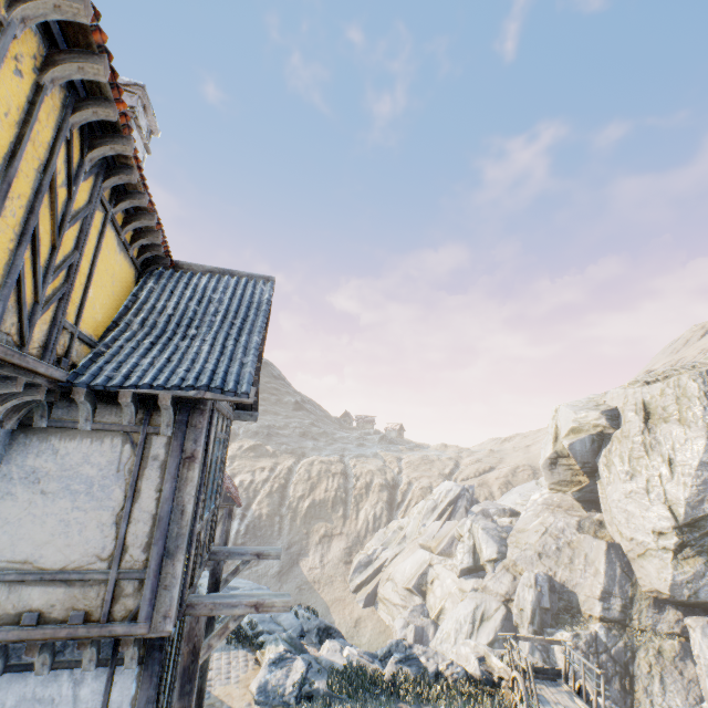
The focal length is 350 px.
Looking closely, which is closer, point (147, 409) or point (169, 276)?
point (147, 409)

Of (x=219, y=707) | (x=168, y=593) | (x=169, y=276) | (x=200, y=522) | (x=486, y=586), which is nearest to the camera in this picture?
(x=168, y=593)

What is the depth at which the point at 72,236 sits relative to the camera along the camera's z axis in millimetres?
4160

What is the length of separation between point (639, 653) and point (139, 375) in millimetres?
30911

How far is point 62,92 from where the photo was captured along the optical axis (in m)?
3.55

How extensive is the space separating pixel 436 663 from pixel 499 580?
71.4 ft

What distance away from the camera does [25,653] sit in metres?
4.17

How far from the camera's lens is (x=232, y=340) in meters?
6.04

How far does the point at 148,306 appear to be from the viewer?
247 inches

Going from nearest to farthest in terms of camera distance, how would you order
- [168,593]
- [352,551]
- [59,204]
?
[59,204] < [168,593] < [352,551]

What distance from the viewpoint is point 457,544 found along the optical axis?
114 feet

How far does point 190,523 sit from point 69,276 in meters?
3.54

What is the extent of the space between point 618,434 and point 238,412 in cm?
3121

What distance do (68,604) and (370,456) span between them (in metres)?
71.4

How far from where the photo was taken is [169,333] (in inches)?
234

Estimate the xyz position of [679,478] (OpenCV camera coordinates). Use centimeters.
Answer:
(2035, 777, 2211)

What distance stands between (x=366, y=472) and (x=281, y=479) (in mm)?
14059

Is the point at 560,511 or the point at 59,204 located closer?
the point at 59,204

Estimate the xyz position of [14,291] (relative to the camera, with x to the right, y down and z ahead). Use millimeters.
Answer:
(-3150, -581, 3289)

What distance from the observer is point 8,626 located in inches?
163

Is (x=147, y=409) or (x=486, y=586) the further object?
(x=486, y=586)

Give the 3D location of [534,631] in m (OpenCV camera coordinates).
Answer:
(12.21, 18.70, 23.89)

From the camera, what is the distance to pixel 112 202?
5.02m
